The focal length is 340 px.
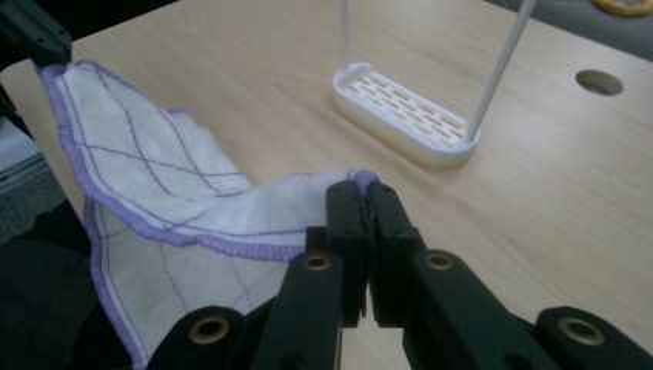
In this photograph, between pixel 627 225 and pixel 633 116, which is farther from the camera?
pixel 633 116

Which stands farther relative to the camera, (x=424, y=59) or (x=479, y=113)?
(x=424, y=59)

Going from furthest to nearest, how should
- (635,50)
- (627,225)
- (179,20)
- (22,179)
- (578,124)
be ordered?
(635,50)
(22,179)
(179,20)
(578,124)
(627,225)

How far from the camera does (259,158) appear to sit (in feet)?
1.09

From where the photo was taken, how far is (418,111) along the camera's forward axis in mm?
348

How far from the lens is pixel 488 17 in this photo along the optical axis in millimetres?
479

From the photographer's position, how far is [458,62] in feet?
1.36

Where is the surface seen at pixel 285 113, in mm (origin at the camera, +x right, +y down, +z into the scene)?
(-44, -79, 369)

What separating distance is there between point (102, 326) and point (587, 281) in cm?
42.0

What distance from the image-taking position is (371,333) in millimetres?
234

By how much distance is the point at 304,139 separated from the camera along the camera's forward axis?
0.34m

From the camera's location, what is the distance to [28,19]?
201 mm

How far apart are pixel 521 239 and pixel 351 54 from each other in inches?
11.61

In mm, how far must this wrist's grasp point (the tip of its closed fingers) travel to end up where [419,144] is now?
215

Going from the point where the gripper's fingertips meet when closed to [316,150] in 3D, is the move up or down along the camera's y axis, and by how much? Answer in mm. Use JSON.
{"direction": "up", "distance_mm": 41}

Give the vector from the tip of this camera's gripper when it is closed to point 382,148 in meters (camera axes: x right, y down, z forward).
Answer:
(0.048, -0.042, 0.222)

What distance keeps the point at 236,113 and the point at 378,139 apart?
159 mm

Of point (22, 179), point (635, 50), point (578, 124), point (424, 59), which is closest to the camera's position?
point (578, 124)

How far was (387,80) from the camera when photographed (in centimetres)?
37.8

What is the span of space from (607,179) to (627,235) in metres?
0.06

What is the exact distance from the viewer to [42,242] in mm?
368

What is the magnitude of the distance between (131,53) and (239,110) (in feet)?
0.66

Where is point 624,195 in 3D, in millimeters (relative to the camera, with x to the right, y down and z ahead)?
(265, 9, 295)

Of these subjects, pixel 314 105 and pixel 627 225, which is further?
pixel 314 105

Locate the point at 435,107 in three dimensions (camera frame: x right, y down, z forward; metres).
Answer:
(0.114, -0.081, 0.350)

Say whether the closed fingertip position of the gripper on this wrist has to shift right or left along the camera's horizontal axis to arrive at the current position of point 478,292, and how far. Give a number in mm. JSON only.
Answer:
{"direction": "right", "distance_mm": 19}

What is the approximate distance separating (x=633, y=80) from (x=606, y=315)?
0.31 meters
